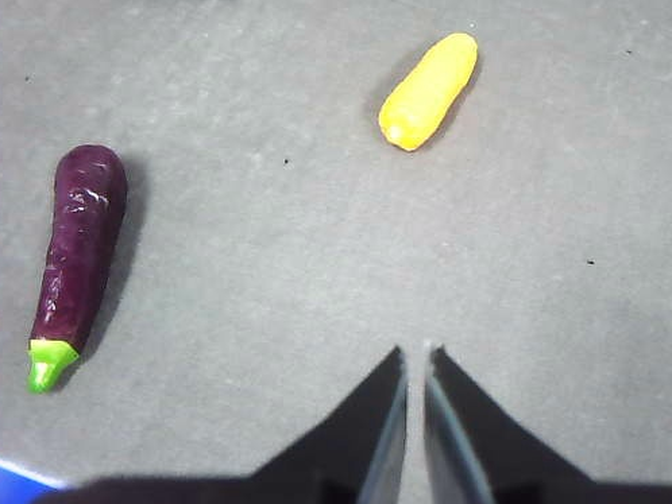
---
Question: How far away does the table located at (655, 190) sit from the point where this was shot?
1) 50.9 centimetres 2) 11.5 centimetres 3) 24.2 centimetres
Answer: 1

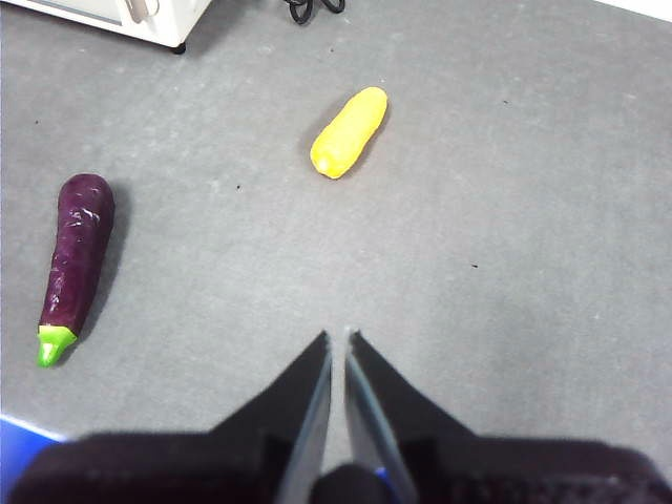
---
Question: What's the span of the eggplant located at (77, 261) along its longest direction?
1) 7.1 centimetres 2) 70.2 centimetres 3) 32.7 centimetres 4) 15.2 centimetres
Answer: 4

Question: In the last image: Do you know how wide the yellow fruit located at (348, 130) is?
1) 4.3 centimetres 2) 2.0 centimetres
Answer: 1

